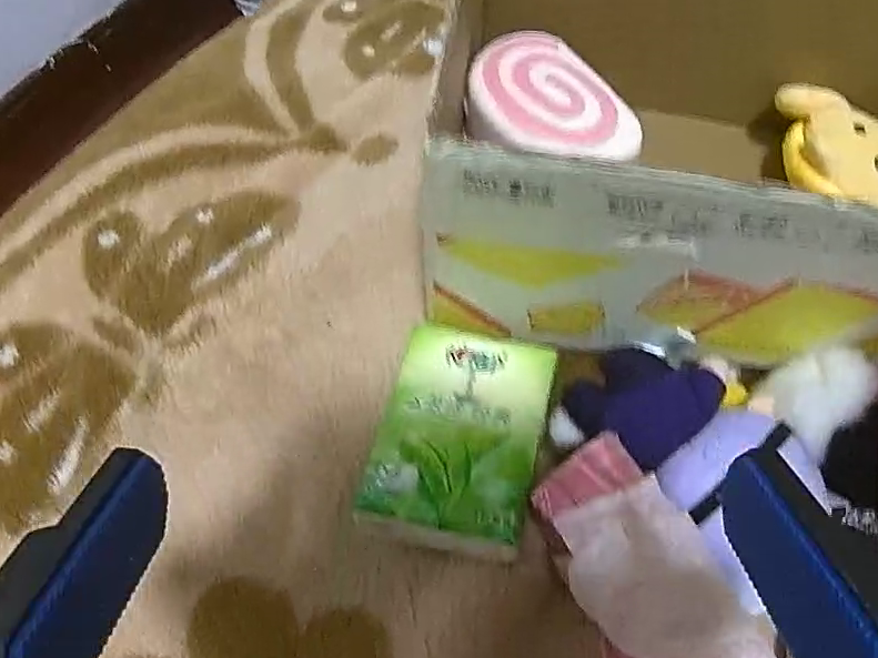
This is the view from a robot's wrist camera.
After spinning the image half a turn, is the cardboard box @ x=692, y=240 on the right-hand side?
Options: yes | no
-> no
If objects in the photo were listed from top to bottom, which of the white squishy block @ x=532, y=89 or the green packet @ x=452, y=459 would come later?
Options: the green packet | the white squishy block
-> the green packet
Bucketing x into two bins where bin 0 is the right half, which does the part of the cardboard box @ x=692, y=240 fall in, column 1 or column 0?
Options: column 0 | column 1
-> column 0
